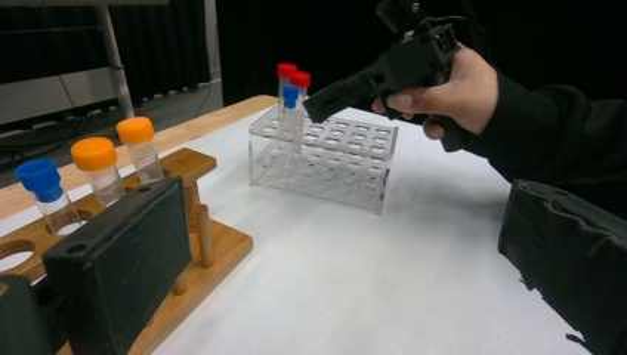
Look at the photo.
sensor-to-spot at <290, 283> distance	0.26 m
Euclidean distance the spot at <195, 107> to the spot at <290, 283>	2.21 m
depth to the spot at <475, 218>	0.35 m
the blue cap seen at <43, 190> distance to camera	0.17 m
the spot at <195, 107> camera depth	2.24 m
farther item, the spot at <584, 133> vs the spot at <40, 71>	the spot at <40, 71>
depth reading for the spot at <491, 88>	0.26 m
